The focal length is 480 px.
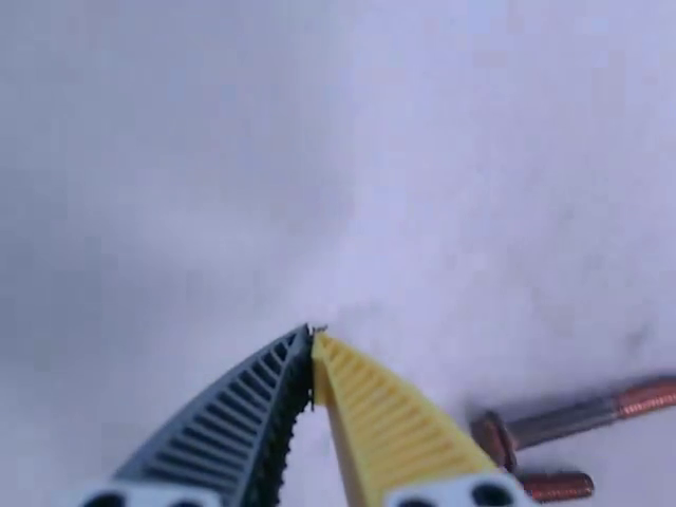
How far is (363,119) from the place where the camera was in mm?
146

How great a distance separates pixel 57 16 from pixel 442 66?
4.51 inches

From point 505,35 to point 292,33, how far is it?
2.47 inches

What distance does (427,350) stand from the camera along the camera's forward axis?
6.42 inches

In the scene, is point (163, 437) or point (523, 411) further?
point (523, 411)

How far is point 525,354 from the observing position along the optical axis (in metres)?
0.16

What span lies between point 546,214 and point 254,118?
9.7 centimetres

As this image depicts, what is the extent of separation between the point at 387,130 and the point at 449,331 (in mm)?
70

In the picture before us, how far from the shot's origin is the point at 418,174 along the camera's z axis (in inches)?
5.89

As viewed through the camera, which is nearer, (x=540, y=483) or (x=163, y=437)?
(x=163, y=437)

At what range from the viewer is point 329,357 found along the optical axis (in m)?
0.12

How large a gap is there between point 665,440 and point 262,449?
158mm

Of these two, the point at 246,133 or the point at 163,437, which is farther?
the point at 246,133

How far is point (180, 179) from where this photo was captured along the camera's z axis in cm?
15.0

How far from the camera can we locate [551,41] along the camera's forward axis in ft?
0.46

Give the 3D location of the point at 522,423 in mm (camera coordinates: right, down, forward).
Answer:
(64, 59, 168)

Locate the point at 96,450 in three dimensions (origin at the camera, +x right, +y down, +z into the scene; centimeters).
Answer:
(-8.8, 7.1, 17.4)

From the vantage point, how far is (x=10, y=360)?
0.544 ft

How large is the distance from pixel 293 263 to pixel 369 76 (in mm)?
63

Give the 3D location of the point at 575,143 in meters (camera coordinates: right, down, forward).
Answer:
(0.072, -0.034, 0.147)

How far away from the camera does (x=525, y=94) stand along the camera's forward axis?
14.4 centimetres
